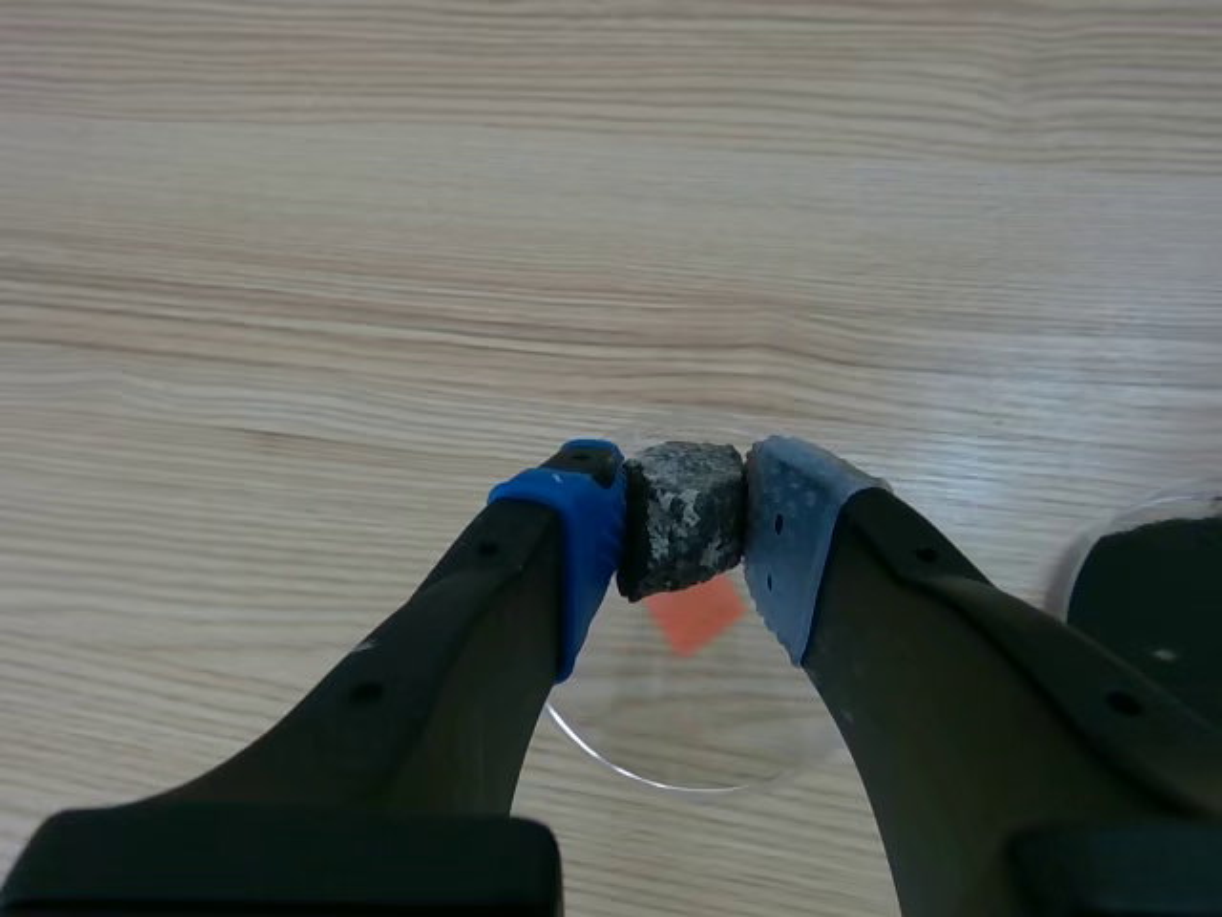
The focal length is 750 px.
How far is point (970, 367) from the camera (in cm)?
20.8
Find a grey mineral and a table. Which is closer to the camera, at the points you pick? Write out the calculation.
Grey mineral: pixel (684, 522), depth ≈ 13.8 cm
Table: pixel (382, 230), depth ≈ 24.2 cm
Depths: 13.8 < 24.2
Closer: grey mineral
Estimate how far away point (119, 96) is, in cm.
27.4
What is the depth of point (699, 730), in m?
0.184
